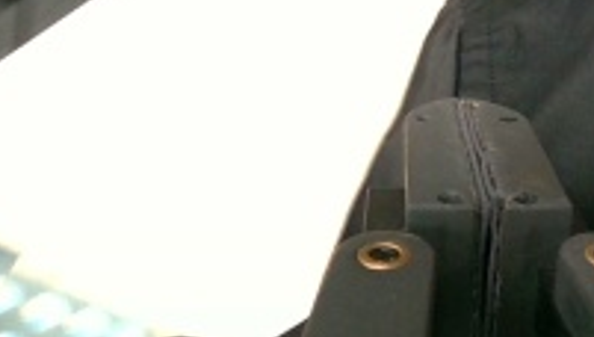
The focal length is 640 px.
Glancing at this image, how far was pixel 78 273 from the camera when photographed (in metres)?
0.250

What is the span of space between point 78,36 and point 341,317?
283 mm

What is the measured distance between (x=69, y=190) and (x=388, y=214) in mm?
202

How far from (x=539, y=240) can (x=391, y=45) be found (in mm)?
157

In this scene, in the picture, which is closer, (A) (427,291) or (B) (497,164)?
(A) (427,291)

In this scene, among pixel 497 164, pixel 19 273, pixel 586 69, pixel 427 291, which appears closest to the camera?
pixel 427 291

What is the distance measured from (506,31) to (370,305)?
0.171 metres

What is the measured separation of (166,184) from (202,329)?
0.195 ft

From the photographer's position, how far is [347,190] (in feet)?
0.694

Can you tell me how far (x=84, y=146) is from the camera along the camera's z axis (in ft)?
0.918

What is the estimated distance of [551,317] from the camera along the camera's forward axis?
80 millimetres

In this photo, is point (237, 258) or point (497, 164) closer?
point (497, 164)

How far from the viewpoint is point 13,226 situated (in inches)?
10.91

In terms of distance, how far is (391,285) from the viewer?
0.224 ft

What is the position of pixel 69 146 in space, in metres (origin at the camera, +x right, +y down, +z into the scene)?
(-0.092, -0.010, 0.284)

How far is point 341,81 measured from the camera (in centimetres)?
23.3

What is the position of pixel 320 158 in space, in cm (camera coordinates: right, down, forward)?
(0.9, -0.4, 22.2)

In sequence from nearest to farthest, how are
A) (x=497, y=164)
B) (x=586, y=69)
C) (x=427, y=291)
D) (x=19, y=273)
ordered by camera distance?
(x=427, y=291), (x=497, y=164), (x=586, y=69), (x=19, y=273)

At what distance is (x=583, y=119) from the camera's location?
19.3 centimetres

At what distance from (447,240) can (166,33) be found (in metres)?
0.228

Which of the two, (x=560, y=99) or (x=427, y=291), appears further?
(x=560, y=99)

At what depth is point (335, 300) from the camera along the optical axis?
0.067 m

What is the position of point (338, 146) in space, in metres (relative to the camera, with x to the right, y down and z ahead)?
(0.015, -0.008, 0.221)
